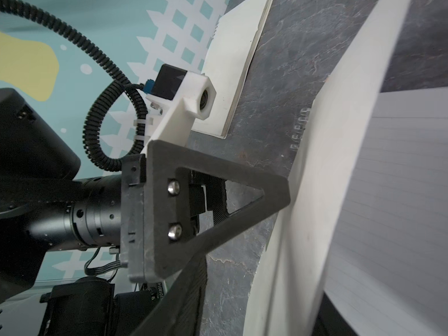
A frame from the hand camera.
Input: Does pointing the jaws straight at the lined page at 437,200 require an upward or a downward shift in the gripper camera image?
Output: Up
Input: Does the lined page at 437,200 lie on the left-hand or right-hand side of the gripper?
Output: Right
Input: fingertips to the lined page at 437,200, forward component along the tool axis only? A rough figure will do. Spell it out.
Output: Four centimetres
